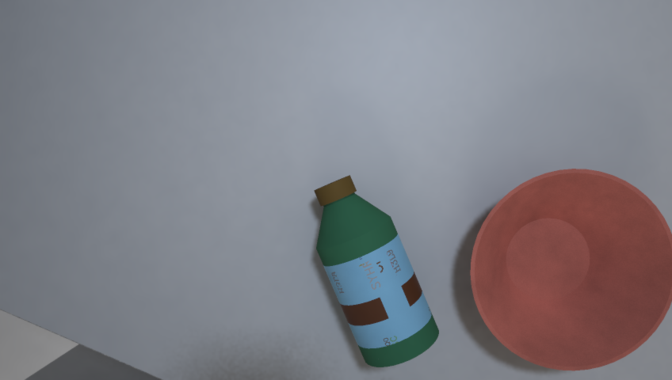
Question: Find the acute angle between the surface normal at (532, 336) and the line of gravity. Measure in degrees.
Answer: 47

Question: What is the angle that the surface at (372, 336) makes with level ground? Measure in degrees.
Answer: 31

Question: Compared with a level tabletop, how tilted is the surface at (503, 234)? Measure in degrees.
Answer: 47

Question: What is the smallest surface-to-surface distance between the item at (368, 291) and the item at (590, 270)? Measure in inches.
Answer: 1.3

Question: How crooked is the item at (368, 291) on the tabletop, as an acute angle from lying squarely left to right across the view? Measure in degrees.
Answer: 67

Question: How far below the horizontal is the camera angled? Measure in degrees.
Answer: 87

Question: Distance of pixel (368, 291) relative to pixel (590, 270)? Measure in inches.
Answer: 7.6

